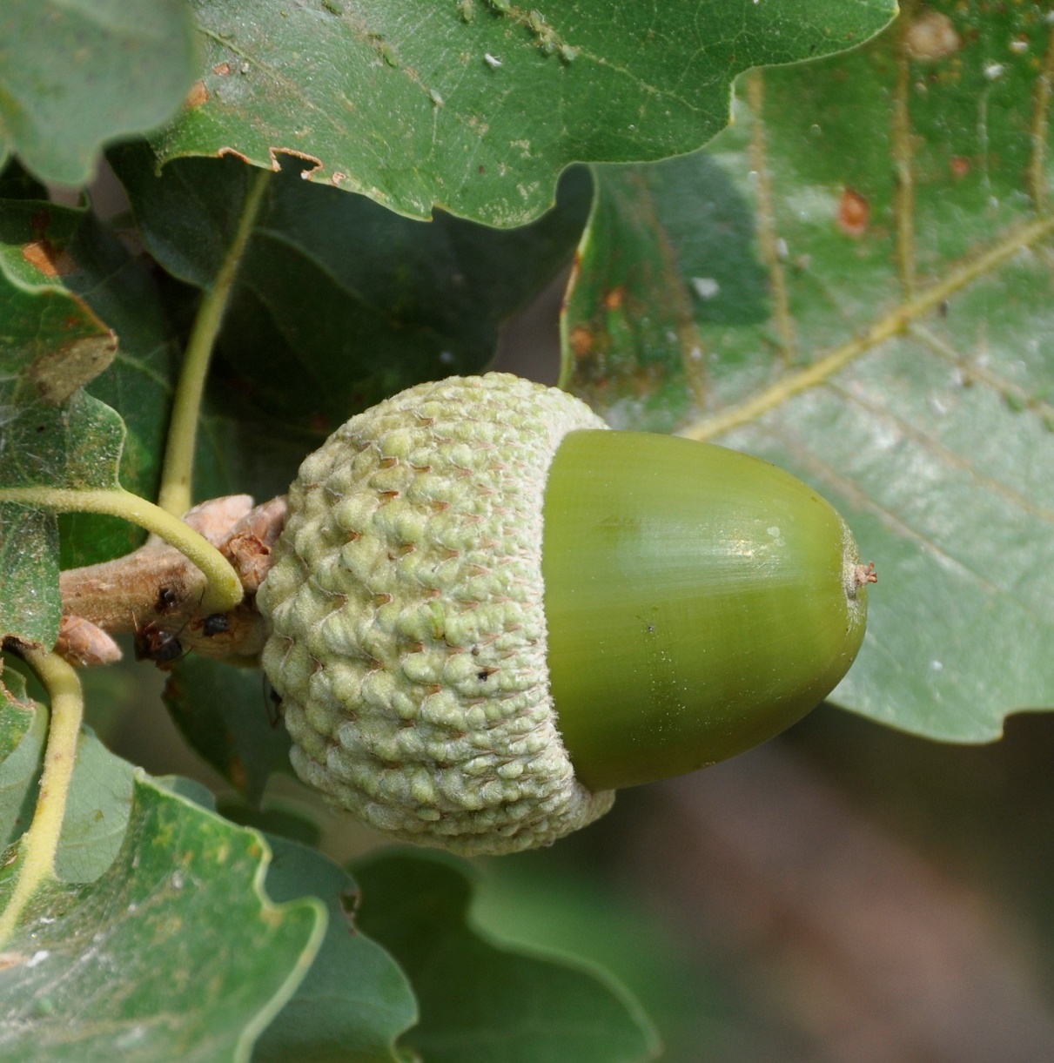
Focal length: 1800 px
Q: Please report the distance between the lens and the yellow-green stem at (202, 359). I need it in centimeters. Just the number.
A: 9.0
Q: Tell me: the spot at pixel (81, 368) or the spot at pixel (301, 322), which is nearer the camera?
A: spot at pixel (81, 368)
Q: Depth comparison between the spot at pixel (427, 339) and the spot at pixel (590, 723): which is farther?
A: spot at pixel (427, 339)
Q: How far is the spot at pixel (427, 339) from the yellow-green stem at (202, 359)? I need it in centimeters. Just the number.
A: 1.5
